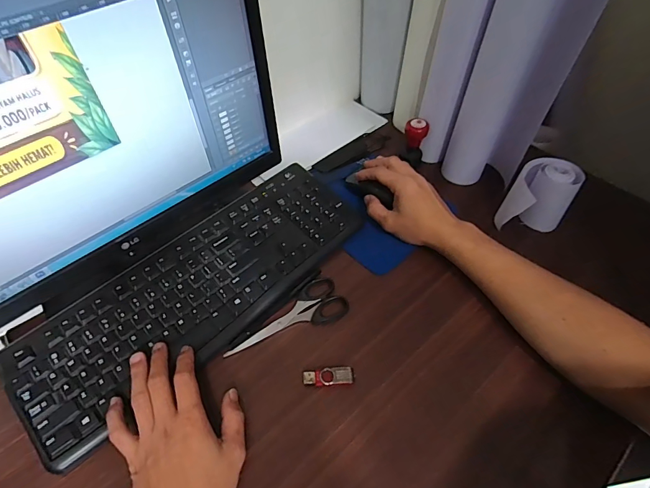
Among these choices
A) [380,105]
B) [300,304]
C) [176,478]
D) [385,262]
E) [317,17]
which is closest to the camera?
[176,478]

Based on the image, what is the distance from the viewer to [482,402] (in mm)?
417

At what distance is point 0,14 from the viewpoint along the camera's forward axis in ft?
0.826

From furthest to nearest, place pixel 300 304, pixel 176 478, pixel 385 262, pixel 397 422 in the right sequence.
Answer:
pixel 385 262, pixel 300 304, pixel 397 422, pixel 176 478

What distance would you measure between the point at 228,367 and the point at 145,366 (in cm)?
8.7

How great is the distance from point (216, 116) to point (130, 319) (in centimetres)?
24.9

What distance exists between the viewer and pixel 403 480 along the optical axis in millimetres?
374

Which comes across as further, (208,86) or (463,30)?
(463,30)

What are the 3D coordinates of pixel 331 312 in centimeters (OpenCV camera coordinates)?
(0.7, 8.3, 46.5)

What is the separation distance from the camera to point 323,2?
565 mm

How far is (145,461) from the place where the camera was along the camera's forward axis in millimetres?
332

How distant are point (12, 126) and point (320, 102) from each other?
48.5 cm

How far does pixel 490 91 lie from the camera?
507 mm

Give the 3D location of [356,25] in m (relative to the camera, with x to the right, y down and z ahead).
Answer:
(0.050, -0.360, 0.635)

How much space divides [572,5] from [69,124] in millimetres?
520

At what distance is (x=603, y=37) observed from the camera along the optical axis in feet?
2.130

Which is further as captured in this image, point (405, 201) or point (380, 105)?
point (380, 105)

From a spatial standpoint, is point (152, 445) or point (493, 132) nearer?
point (152, 445)

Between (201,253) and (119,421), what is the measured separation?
20.6 cm

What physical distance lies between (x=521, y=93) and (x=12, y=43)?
1.776ft

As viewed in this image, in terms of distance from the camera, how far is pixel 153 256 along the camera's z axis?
18.58 inches

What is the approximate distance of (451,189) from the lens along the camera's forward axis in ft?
2.086

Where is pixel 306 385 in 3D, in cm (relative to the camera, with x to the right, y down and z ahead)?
(-2.1, 15.1, 40.7)
